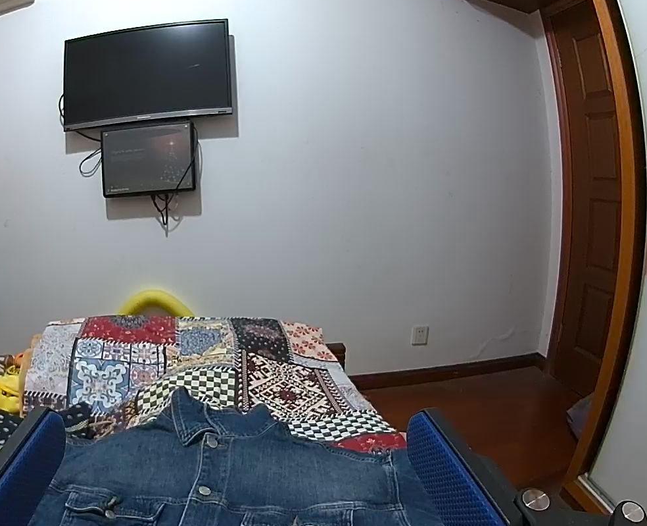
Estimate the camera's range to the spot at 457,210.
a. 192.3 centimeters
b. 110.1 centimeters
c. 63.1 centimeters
a

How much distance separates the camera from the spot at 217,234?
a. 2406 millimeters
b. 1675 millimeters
b

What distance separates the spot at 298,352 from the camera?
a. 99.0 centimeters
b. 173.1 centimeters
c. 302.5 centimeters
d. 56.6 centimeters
a

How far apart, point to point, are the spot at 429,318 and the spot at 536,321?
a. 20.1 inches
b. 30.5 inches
b

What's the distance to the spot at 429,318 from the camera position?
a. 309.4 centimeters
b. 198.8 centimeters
b

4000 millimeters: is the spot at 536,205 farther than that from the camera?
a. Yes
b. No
b

